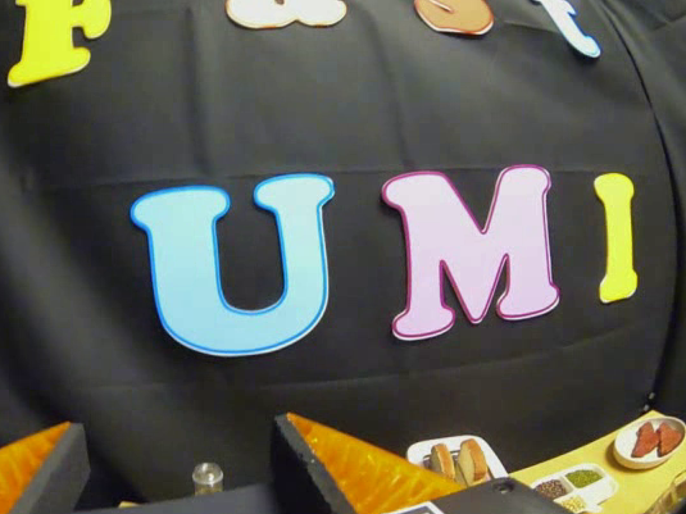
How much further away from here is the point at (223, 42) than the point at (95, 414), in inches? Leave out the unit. 3.6
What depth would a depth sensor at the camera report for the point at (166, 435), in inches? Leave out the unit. 23.2
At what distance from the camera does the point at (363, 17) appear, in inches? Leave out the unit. 27.5
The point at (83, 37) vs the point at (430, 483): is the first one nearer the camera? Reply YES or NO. NO.
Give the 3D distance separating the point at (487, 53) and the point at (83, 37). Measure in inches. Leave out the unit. 33.3
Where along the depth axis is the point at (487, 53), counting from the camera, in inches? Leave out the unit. 28.8
